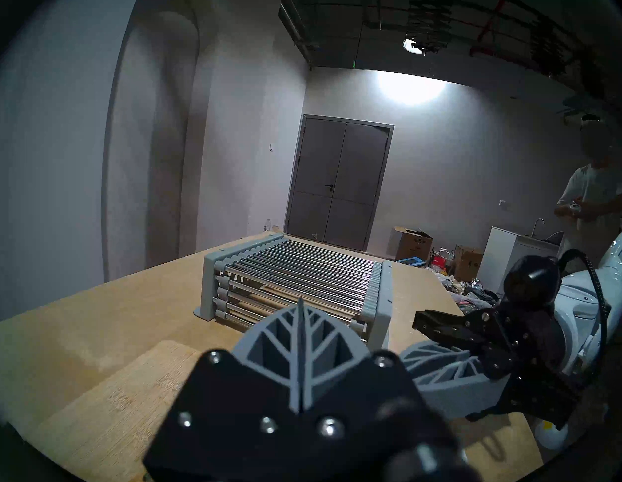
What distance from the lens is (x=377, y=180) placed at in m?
4.07

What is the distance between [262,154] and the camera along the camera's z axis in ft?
10.60

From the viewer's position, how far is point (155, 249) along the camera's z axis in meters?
1.76

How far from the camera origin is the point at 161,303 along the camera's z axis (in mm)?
322

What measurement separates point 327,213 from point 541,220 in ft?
11.94

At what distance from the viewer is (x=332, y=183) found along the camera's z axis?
4.27 m

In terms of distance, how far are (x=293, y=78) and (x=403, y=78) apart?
6.014ft

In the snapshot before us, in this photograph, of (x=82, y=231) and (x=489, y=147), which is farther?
(x=489, y=147)

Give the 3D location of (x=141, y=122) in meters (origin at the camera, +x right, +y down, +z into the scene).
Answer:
(-1.108, -0.773, 1.393)

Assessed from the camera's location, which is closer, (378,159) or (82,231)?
(82,231)

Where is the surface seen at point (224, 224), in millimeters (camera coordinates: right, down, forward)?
(-841, -157, 2290)

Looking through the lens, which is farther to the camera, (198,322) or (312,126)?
(312,126)

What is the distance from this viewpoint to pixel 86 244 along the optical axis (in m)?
1.05

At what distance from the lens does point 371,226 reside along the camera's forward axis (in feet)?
13.79

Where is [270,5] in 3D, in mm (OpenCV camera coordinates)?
(-409, -2437, 2084)

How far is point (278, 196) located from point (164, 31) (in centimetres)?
283.2

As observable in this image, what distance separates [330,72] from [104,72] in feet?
13.30

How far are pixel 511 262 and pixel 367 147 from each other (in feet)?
9.10

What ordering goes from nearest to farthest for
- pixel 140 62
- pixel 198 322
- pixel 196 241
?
pixel 198 322, pixel 140 62, pixel 196 241

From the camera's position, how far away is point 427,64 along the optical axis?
3880 millimetres

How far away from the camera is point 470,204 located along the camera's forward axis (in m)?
3.75

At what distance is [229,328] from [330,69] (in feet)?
16.12

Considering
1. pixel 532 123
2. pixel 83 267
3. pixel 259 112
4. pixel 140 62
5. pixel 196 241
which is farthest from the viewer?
pixel 532 123
